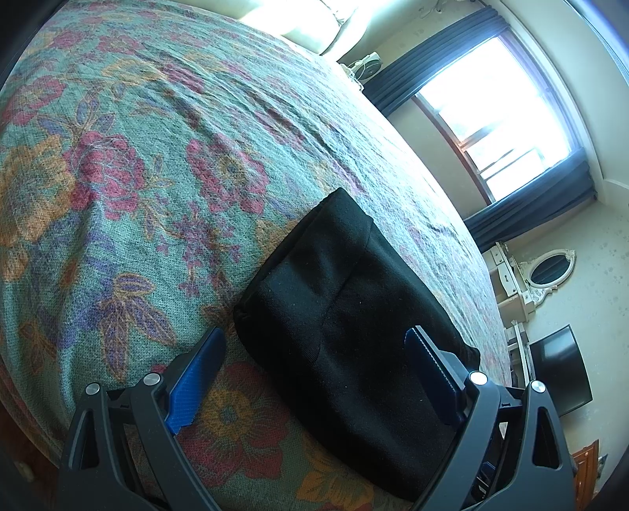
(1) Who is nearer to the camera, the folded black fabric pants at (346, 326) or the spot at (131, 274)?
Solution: The spot at (131, 274) is closest.
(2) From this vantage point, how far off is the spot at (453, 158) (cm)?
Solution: Estimated at 258.3 cm.
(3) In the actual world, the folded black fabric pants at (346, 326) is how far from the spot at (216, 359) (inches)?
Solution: Somewhere around 3.6 in.
